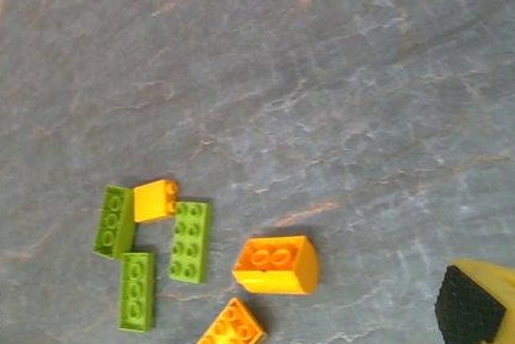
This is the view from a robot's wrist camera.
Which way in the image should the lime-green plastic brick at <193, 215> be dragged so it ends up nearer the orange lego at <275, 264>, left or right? Right
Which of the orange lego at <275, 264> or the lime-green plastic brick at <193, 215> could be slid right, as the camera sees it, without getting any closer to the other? The orange lego
